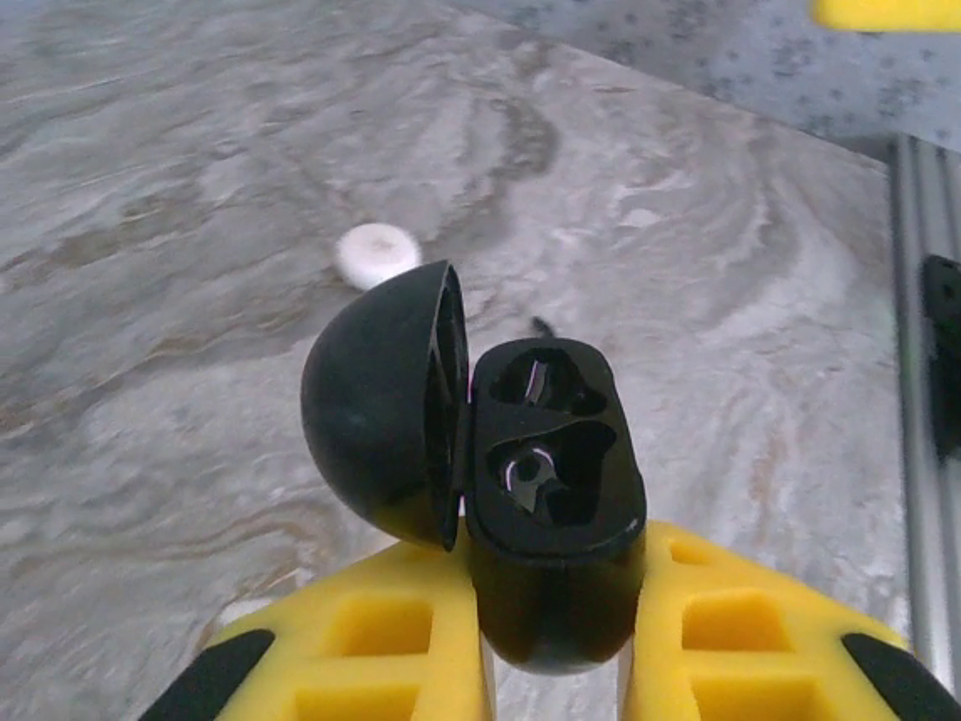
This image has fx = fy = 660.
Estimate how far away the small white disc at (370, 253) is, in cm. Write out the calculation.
Actual size ≈ 4.9 cm
Endpoints: (337, 269), (410, 235)
Size in pixels = sqrt((410 - 337)^2 + (269 - 235)^2) = 81 px
Depth = focal length * actual size / size in pixels = 660 * 4.9 / 81 = 39.9 cm
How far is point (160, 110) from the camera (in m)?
0.47
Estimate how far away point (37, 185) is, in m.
0.40
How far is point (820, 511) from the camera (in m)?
0.36
